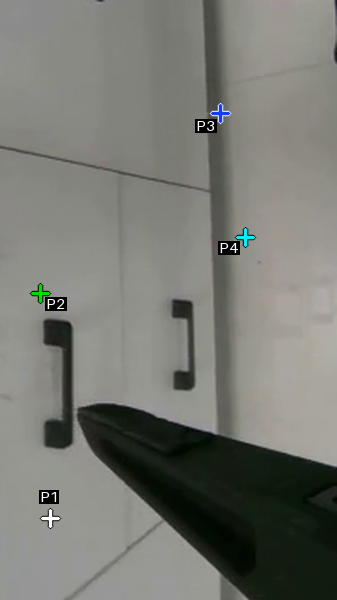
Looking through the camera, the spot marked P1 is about forty-five centimetres away.
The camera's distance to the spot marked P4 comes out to seventy-eight centimetres.
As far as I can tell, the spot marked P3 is seventy-eight centimetres from the camera.
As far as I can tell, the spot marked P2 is forty-two centimetres from the camera.
